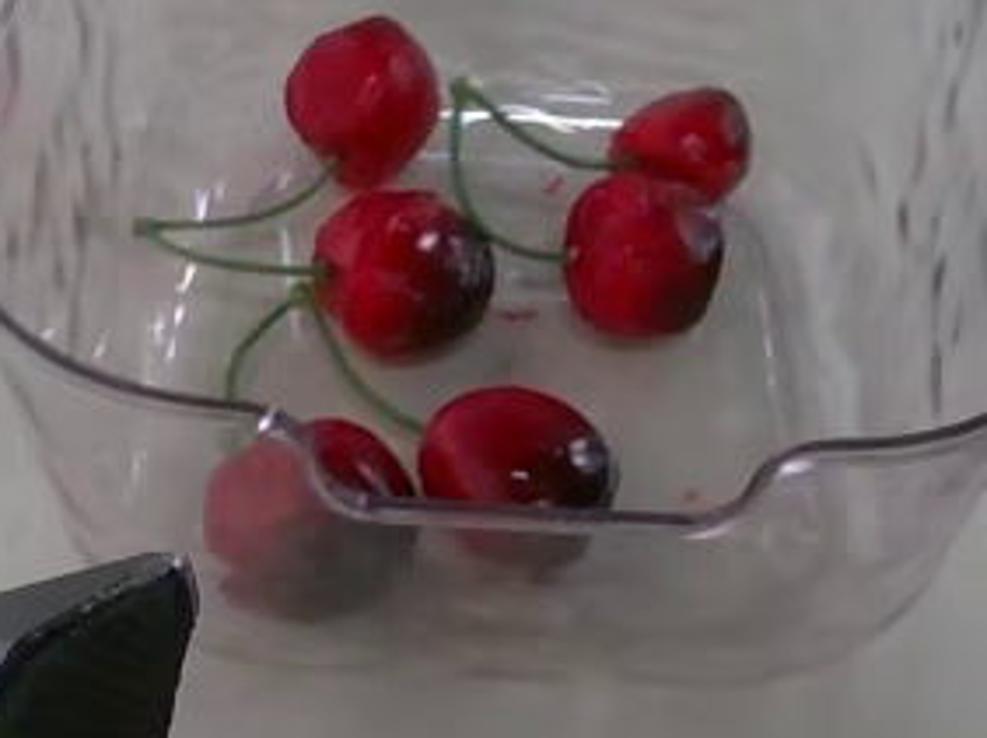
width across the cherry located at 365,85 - 2.8 cm.
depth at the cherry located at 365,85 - 25.4 cm.
